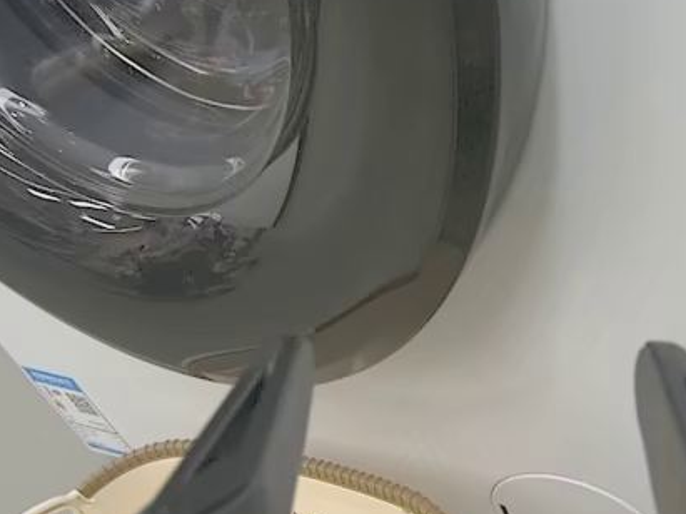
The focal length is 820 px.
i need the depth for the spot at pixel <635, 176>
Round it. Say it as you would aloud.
twenty-eight centimetres
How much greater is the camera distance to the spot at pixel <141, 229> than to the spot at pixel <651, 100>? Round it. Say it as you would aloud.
sixteen centimetres
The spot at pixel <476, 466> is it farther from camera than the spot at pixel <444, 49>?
yes
